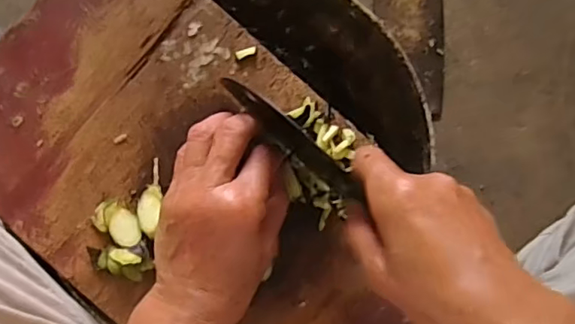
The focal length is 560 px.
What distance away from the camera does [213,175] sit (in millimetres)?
326

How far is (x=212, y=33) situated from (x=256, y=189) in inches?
5.01

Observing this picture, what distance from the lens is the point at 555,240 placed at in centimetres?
51.6

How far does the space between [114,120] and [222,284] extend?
143mm

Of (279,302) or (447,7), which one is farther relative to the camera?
(447,7)

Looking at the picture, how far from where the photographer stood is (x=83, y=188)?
15.11 inches

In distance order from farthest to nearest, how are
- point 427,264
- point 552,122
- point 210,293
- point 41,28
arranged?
1. point 552,122
2. point 41,28
3. point 210,293
4. point 427,264

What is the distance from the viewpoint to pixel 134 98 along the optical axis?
0.389 meters

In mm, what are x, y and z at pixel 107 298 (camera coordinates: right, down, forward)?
(-127, 96, 380)

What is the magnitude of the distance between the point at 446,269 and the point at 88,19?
28.5 cm

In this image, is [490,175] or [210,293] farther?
[490,175]

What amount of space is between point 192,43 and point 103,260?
0.162 m

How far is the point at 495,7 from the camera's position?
0.800 metres

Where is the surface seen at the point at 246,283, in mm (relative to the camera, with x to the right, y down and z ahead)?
(-26, 75, 337)

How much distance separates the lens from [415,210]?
0.953 ft

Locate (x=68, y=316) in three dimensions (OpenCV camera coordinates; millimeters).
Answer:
(-147, 104, 360)

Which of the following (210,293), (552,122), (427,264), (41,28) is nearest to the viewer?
(427,264)

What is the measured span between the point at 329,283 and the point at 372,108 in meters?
0.191

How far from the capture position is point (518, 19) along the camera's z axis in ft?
2.621

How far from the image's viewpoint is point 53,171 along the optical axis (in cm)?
38.4

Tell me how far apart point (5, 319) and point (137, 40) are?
0.669ft

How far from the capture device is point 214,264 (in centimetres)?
32.4

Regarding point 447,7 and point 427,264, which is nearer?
point 427,264
